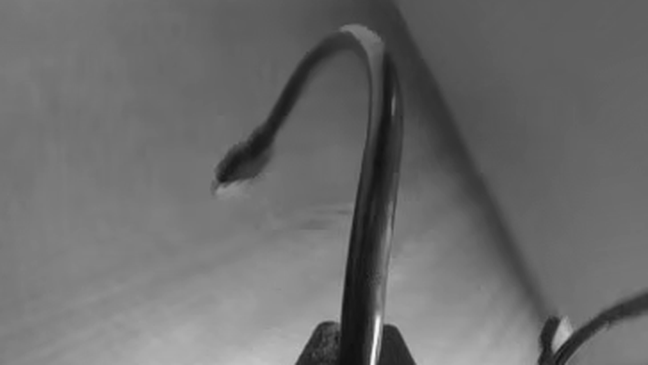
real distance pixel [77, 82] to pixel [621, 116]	715 millimetres
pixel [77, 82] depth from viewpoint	466 millimetres
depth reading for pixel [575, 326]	909 millimetres
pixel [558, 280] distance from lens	911 millimetres
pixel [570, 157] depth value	859 millimetres
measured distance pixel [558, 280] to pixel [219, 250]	626 millimetres
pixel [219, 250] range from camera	503 millimetres
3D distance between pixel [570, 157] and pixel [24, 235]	742 millimetres
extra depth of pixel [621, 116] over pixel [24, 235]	411 millimetres
